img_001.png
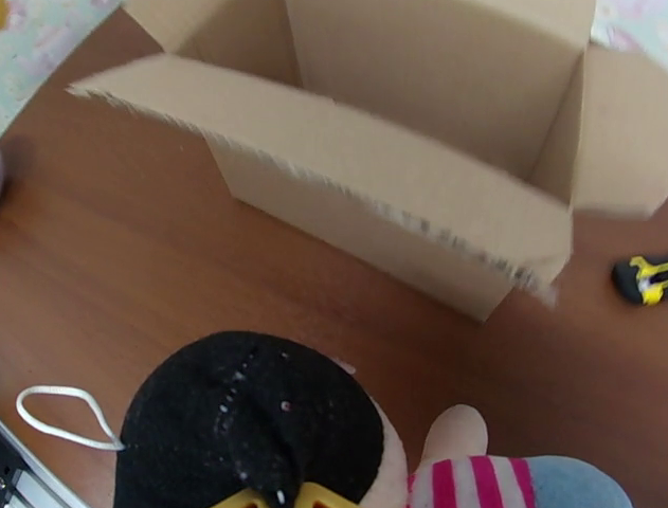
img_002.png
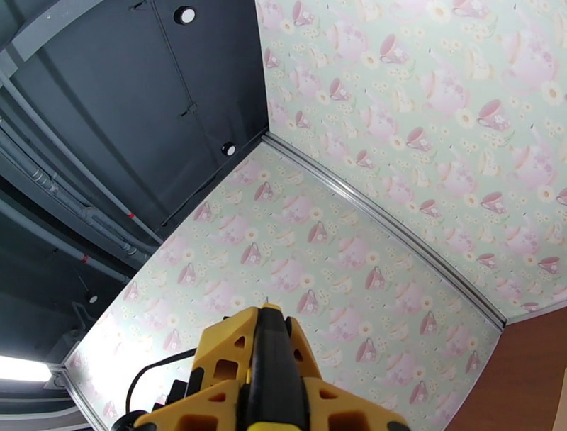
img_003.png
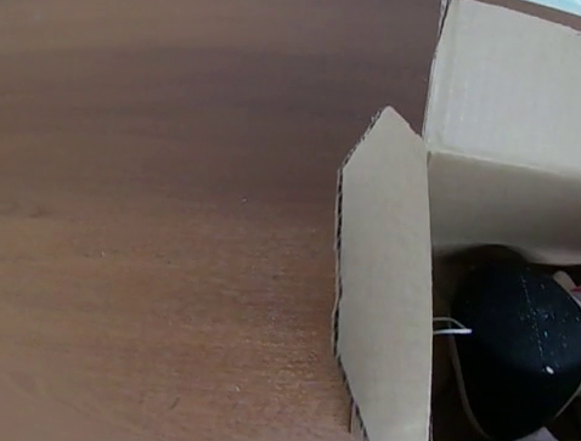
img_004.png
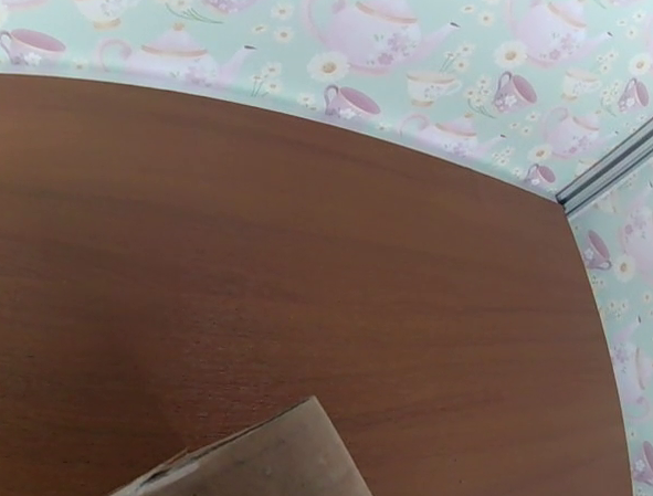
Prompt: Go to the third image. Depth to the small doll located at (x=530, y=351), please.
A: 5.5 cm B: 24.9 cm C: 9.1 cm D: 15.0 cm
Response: B

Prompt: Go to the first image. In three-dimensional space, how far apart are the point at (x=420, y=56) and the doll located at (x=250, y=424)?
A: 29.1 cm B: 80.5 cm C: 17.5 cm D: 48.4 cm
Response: A

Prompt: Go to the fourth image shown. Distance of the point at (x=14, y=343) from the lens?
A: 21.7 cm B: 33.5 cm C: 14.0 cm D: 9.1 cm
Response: A

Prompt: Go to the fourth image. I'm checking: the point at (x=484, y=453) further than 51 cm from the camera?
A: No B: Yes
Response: A

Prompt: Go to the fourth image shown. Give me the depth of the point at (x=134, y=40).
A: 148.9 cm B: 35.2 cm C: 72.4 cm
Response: B

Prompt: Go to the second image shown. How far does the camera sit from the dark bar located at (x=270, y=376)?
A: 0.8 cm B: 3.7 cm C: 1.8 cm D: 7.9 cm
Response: D

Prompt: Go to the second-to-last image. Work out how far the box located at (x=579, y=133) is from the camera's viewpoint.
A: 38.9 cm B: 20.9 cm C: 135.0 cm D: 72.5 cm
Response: B

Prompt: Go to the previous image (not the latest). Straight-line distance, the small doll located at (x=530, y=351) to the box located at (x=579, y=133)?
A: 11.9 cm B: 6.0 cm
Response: A

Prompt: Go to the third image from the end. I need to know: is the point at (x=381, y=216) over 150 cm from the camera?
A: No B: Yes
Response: A

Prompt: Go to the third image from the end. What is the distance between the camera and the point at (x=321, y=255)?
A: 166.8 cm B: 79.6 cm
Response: B

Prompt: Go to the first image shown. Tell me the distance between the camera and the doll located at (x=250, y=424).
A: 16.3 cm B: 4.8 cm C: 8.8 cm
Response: C

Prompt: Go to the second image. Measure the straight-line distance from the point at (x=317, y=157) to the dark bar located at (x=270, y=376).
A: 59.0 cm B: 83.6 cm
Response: B

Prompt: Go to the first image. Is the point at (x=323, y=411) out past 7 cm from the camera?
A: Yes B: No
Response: A

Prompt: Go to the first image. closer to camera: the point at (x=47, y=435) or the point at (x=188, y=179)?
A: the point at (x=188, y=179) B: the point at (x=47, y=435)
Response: B

